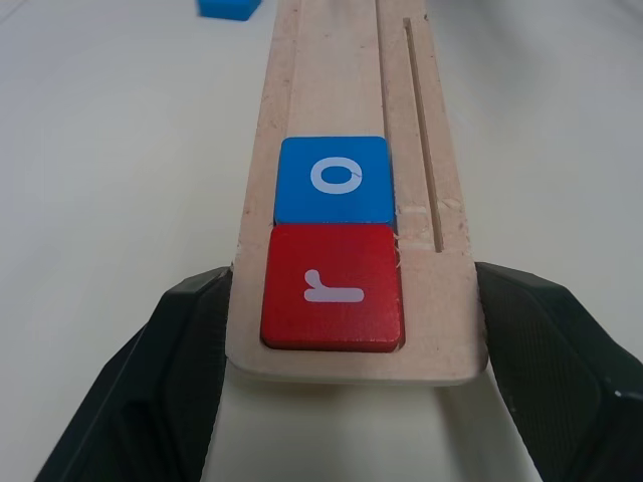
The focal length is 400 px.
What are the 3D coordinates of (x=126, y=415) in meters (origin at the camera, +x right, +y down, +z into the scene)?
(-0.030, 0.027, 0.061)

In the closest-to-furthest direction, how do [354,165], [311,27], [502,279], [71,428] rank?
[71,428], [502,279], [354,165], [311,27]

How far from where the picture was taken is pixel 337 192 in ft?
0.35

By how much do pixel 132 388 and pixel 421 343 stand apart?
57 mm

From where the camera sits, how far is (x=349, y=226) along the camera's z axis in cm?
9.9

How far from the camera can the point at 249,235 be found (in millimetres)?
105

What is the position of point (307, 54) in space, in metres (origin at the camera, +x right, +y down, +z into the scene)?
(-0.005, -0.070, 0.147)

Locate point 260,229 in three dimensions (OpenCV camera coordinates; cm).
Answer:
(-1.6, -0.4, 10.6)

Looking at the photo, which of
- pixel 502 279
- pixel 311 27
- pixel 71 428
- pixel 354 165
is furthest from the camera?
pixel 311 27

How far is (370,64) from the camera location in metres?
0.14

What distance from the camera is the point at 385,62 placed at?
143 mm

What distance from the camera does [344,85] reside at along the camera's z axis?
138 mm

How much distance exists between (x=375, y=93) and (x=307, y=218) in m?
0.06

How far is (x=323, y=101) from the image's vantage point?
13.4cm

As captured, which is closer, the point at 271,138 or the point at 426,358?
the point at 426,358

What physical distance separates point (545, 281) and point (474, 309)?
1.8cm

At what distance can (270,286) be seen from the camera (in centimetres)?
9.0

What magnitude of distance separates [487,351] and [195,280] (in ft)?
0.21

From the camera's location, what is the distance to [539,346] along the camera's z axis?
7.1cm

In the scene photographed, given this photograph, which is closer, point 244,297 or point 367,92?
point 244,297

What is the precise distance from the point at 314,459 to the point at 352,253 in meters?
0.05

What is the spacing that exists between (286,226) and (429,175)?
46 millimetres
